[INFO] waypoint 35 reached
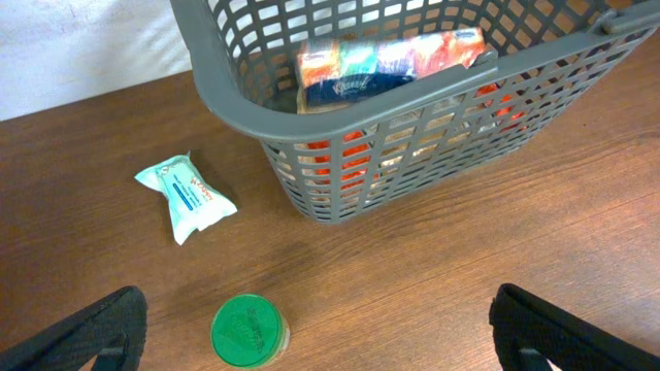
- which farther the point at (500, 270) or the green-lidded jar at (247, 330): The point at (500, 270).
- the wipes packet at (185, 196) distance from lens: 0.446 m.
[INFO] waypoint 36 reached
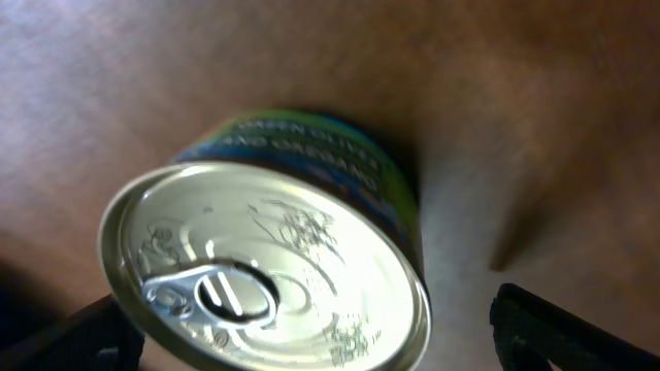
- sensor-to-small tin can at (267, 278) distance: 0.071 m.
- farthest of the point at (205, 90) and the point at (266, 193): The point at (205, 90).
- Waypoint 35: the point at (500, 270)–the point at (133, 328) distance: 0.439 m.
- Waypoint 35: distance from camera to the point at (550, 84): 0.298 m.
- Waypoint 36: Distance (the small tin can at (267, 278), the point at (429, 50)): 0.061 m.
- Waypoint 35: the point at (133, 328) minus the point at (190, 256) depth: -0.364 m.
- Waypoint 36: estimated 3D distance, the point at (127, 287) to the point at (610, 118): 0.118 m.
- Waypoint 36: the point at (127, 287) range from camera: 0.078 m.
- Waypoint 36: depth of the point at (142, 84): 0.089 m.
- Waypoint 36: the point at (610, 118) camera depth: 0.076 m.
